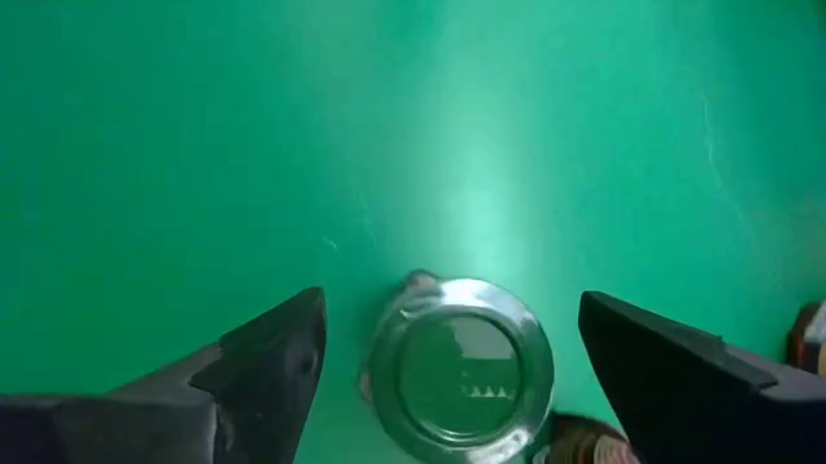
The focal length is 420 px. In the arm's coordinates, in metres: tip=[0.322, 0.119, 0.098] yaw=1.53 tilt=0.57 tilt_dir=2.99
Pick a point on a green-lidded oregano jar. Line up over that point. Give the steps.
Green-lidded oregano jar: at (460, 367)
Going straight down, the gripper lands at: (459, 304)
Gap right in the picture ≈ -0.001 m
Gap up in the picture ≈ -0.015 m
Picture right, in the arm's axes = (cos(yaw), sin(yaw)) = (cos(1.53), sin(1.53)) = (0.041, 0.999)
Picture up, in the arm's axes = (-sin(yaw), cos(yaw)) = (-0.999, 0.041)
Move = gap right × picture right + gap up × picture up = -0.001 × (0.041, 0.999) + (-0.015) × (-0.999, 0.041) = (0.015, -0.002) m
New position = tip + move = (0.322, 0.119) + (0.015, -0.002) = (0.337, 0.117) m
Distance to move = √(0.015² + (-0.002)²) = 0.015 m
Lined up already (within 0.02 m)? 0.015 < 0.02, so yes
